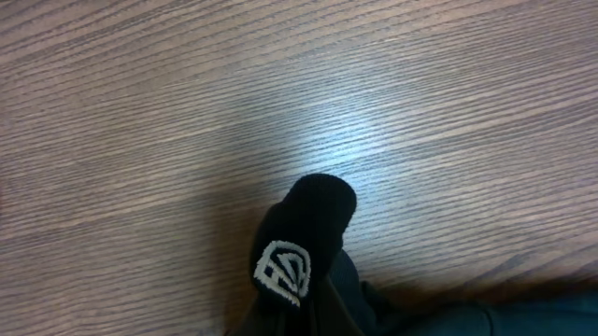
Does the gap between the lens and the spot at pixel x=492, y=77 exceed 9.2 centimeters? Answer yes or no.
Yes.
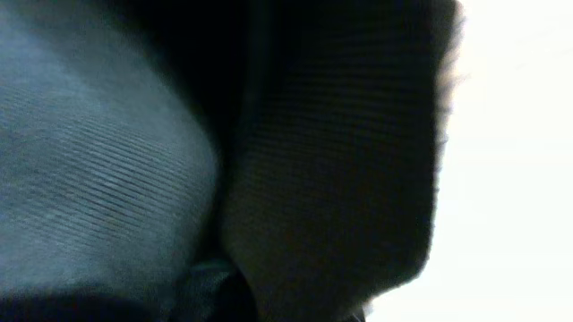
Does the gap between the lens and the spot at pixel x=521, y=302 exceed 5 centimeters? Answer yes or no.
Yes.
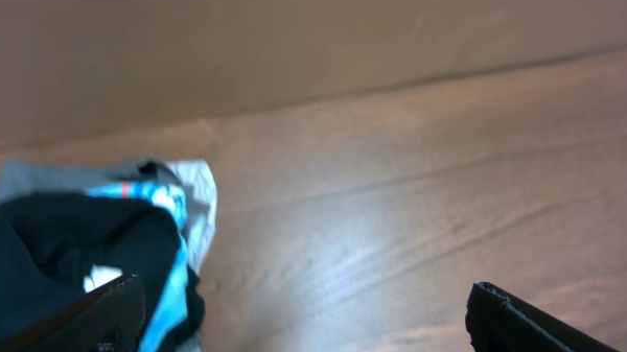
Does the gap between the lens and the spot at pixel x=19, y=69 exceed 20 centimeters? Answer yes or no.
Yes.
